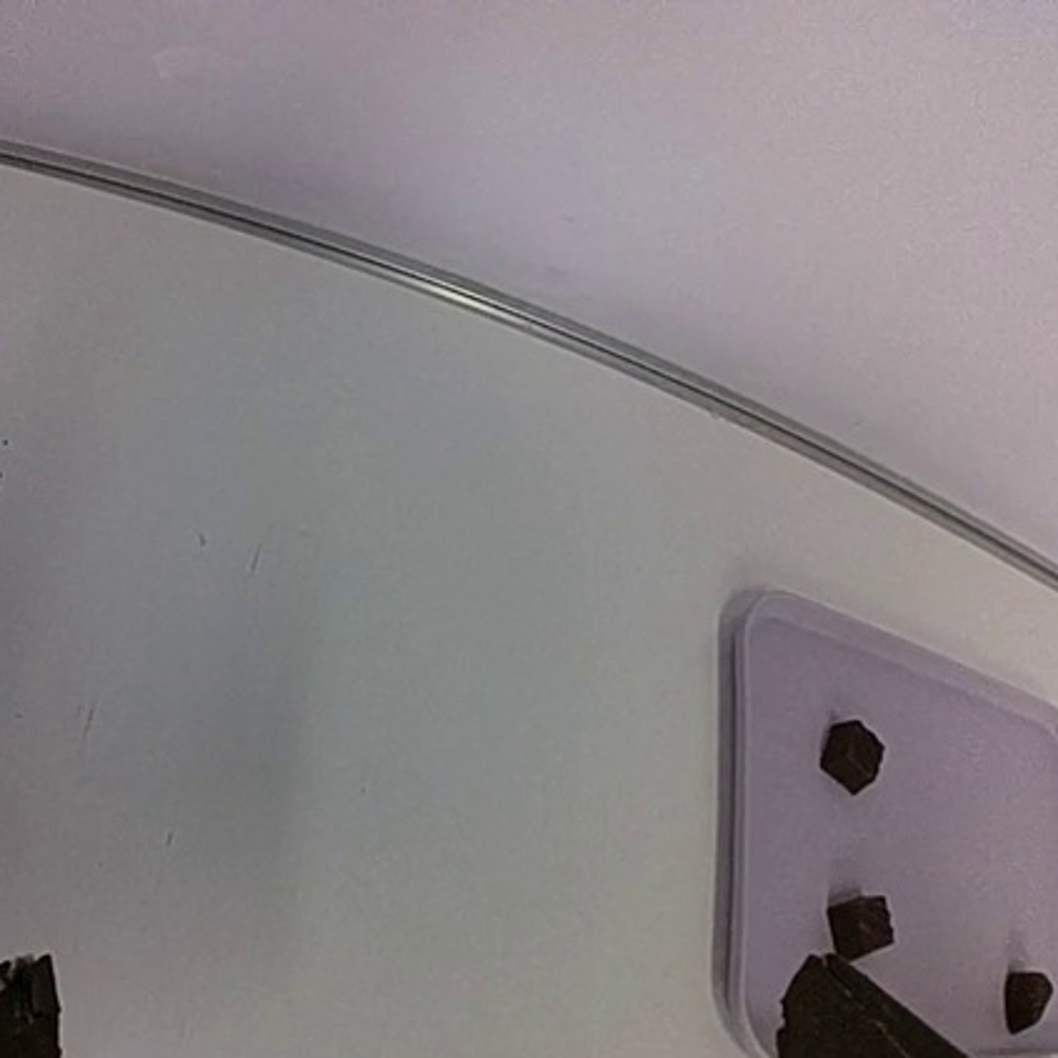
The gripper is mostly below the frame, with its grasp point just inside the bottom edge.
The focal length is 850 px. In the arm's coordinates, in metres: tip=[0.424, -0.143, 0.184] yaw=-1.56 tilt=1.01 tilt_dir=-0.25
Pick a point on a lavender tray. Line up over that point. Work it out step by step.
Lavender tray: pixel (971, 826)
Where the gripper would land: (204, 1018)
Error right in the image ≈ 0.383 m
Error up in the image ≈ 0.078 m
Image right, in the arm's axes = (cos(yaw), sin(yaw)) = (cos(-1.56), sin(-1.56)) = (0.011, -1.000)
Image up, in the arm's axes = (-sin(yaw), cos(yaw)) = (1.000, 0.011)
Move = error right × image right + error up × image up = 0.383 × (0.011, -1.000) + 0.078 × (1.000, 0.011) = (0.082, -0.382) m
Goal = tip + move = (0.424, -0.143) + (0.082, -0.382) = (0.506, -0.525) m
Distance to move = √(0.082² + (-0.382)²) = 0.391 m
Lined up before moving (within 0.02 m)? 0.391 ≥ 0.02, so no
